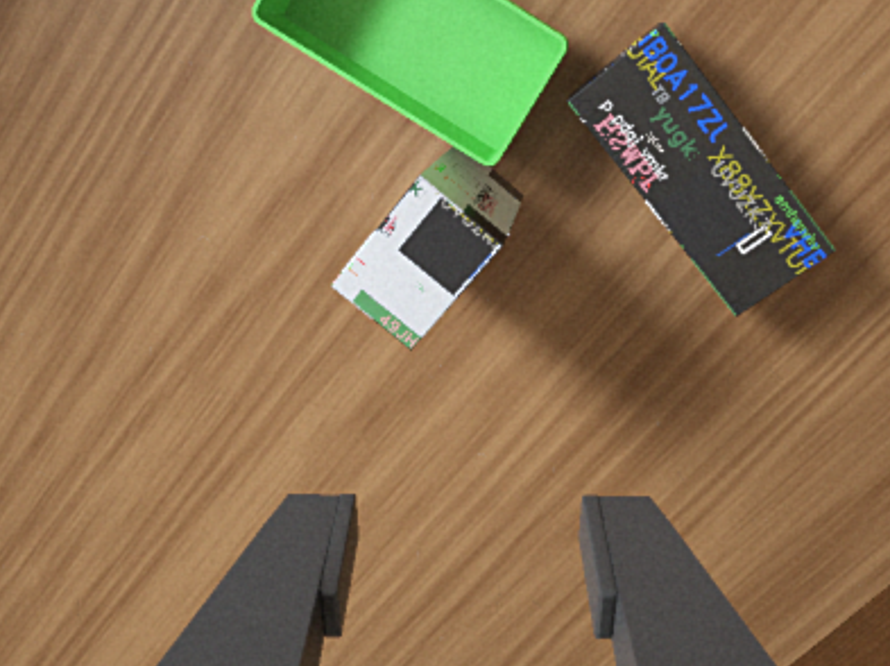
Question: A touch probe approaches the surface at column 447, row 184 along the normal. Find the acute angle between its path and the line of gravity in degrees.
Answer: 89

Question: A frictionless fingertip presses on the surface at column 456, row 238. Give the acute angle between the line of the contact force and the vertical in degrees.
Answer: 0

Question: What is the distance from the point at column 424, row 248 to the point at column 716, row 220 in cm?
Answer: 14.5

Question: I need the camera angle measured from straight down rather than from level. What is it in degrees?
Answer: 23

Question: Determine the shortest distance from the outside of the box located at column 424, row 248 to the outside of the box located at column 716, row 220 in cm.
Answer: 5.1

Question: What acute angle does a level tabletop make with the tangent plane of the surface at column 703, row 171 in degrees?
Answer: 0

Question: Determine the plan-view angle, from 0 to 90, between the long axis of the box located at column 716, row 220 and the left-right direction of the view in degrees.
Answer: 50

